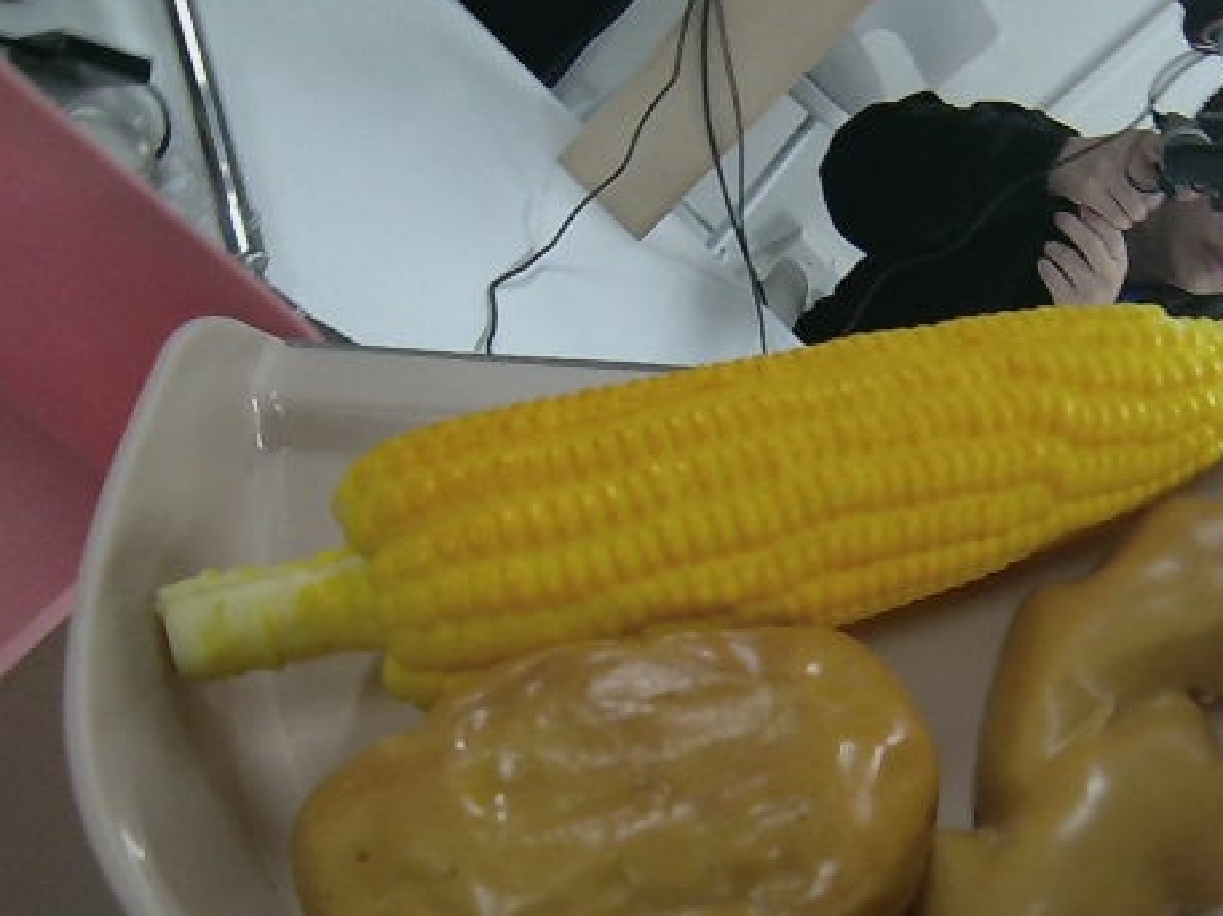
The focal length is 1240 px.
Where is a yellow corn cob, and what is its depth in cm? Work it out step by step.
Location: (849, 478)
Endpoints: (714, 366), (763, 621)
Size in pixels = √((763 - 714)² + (621 - 366)²) = 260 px
Physical size ≈ 3.9 cm
Distance from the camera = focal length · physical size / size in pixels = 1240 · 3.9 / 260 = 18.6 cm
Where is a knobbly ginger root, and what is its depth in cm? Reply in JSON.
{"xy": [1122, 826], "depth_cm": 17.6}
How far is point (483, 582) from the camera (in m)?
0.168
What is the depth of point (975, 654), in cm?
20.7
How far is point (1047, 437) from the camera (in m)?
0.189
